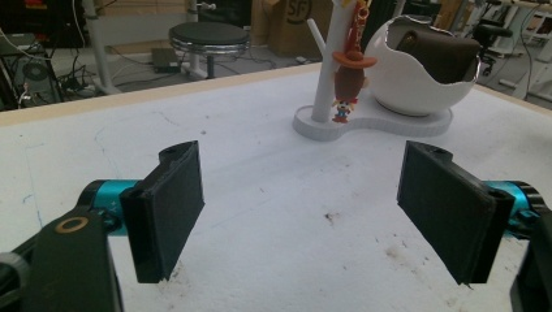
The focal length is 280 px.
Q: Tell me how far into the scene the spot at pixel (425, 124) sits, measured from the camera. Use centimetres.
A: 34.9 centimetres
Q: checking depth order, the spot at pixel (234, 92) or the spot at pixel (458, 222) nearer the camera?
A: The spot at pixel (458, 222)
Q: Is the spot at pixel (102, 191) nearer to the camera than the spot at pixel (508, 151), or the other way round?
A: The spot at pixel (102, 191)
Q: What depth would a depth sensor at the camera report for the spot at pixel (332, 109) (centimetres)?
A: 33.4 centimetres
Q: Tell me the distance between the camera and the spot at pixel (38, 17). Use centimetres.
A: 188.1 centimetres
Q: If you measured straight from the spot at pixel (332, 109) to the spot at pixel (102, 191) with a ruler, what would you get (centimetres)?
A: 28.9 centimetres
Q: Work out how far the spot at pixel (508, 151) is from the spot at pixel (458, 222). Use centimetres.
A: 36.1 centimetres
